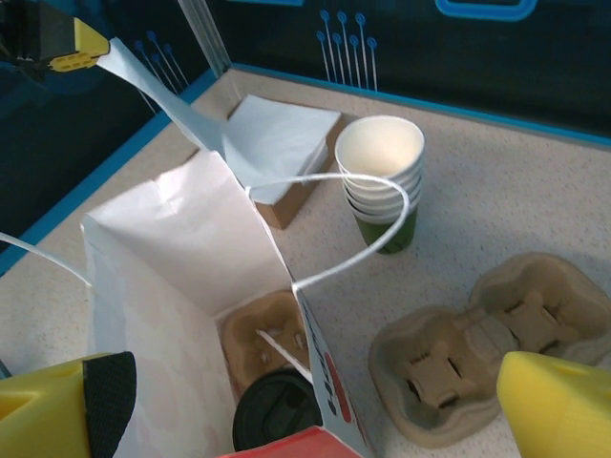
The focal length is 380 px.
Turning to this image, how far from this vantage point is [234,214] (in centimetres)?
32.8

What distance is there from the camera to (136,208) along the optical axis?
29.1 centimetres

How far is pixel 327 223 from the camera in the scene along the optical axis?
1.804 feet

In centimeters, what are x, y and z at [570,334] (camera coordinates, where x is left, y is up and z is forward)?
(-24.4, -9.4, 34.3)

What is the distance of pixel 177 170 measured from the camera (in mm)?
283

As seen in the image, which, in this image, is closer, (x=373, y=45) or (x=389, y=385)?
(x=389, y=385)

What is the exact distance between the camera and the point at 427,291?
454 millimetres

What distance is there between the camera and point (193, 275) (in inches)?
14.64

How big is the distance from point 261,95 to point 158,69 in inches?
9.80

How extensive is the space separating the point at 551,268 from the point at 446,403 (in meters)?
0.16

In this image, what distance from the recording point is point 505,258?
1.491 feet

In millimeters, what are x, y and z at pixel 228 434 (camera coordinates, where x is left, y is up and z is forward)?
(71, -184, 338)

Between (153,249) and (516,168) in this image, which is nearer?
(153,249)

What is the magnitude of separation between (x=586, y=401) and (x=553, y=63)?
583 mm

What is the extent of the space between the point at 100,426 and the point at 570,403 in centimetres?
9.5

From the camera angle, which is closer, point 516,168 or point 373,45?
point 516,168

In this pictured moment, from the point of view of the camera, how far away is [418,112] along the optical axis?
64.0cm

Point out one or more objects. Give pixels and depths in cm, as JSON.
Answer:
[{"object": "black-lidded cup", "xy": [277, 412], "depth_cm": 29.7}]
